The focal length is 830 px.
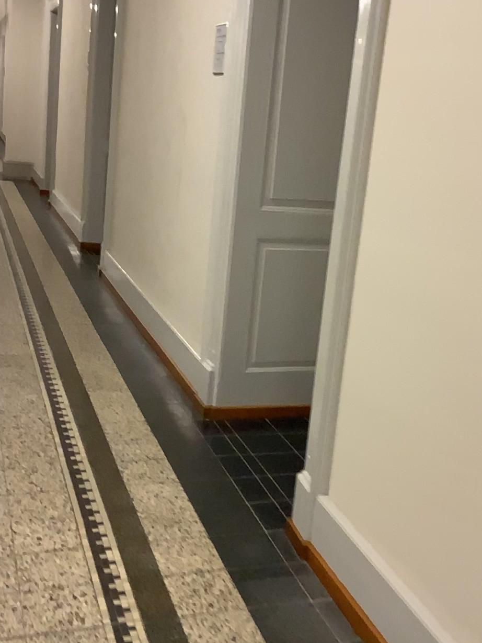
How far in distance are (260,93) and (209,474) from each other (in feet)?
5.13

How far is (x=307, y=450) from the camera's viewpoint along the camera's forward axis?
2.74 meters

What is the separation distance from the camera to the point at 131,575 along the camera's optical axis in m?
2.48

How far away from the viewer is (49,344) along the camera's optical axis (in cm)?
469

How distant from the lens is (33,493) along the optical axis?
2.94 meters

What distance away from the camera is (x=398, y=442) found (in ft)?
7.34

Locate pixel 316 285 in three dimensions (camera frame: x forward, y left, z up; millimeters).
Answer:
(3825, -345, 165)

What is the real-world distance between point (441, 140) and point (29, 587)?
5.43 feet

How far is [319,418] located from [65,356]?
7.18ft

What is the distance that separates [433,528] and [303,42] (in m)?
2.18

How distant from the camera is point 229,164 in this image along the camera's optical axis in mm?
3483

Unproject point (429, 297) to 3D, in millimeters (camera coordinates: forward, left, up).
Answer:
(2093, -479, 61)

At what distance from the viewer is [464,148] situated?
1940 millimetres

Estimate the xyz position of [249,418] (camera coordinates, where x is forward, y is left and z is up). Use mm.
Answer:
(3794, -38, -441)

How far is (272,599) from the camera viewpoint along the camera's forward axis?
2446mm

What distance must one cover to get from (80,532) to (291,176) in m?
1.74

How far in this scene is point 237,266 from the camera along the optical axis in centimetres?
355

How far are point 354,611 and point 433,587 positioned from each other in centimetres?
37
